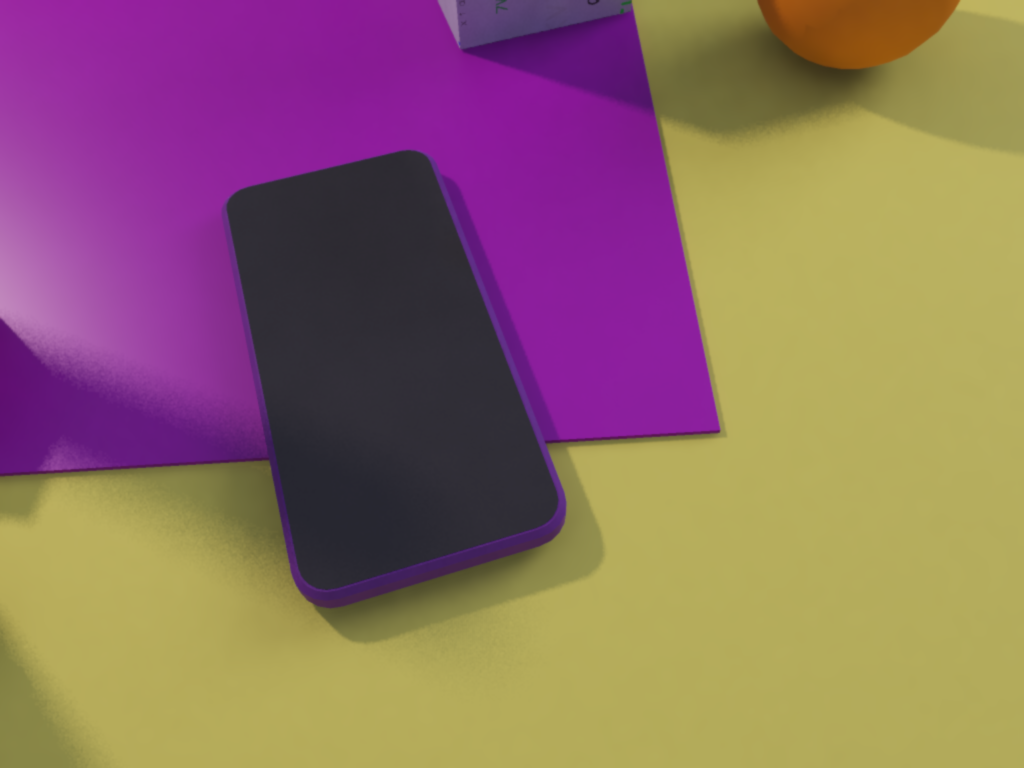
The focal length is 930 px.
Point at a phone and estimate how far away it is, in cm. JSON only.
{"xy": [383, 381], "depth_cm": 24.7}
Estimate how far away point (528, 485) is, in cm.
22.9
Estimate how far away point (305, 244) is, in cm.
27.5
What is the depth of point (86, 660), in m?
0.218
